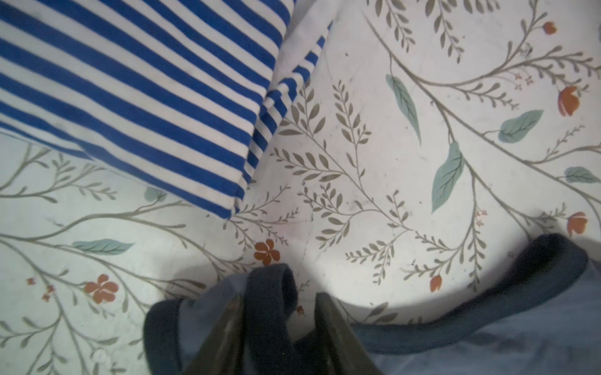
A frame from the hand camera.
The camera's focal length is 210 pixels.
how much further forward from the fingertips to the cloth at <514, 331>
1.2 centimeters
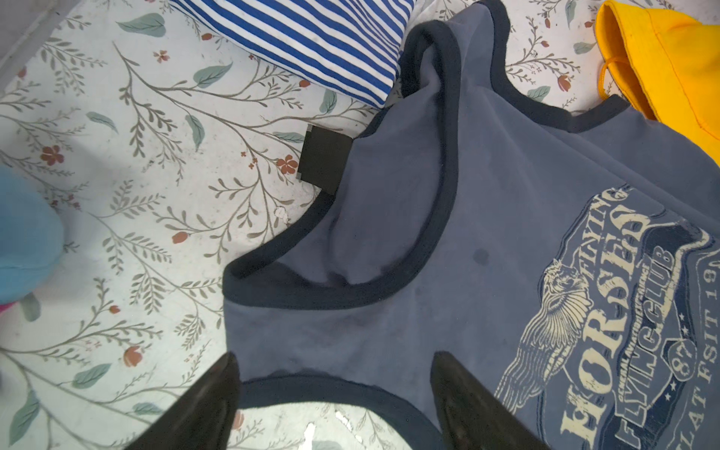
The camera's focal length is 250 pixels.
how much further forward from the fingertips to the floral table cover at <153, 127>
14.0 centimeters
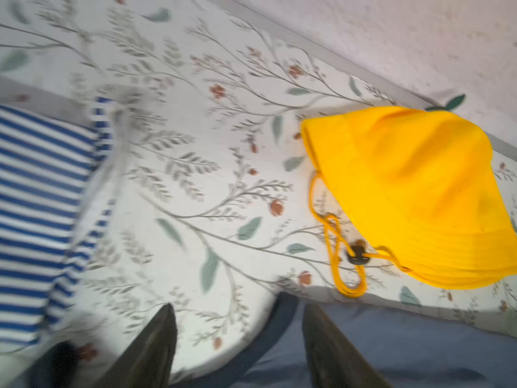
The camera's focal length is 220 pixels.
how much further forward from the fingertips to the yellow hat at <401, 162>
14.9 centimeters
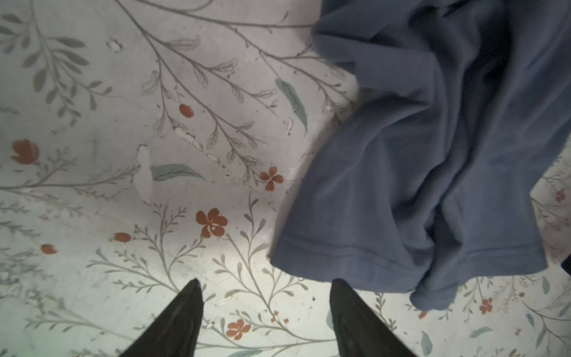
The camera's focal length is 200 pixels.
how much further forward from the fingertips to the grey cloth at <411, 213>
4.3 centimeters
